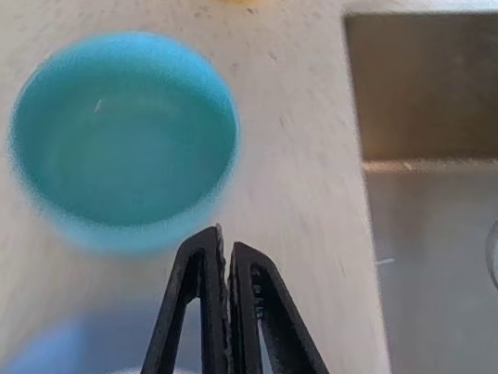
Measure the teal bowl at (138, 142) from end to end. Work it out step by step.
Actual size: about 10.3 cm
Edge pixels: (9, 142), (237, 142)
Size in the image = 237 - 9 = 228 px
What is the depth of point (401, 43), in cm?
41.0
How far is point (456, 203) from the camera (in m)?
0.575
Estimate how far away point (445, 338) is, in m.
0.541
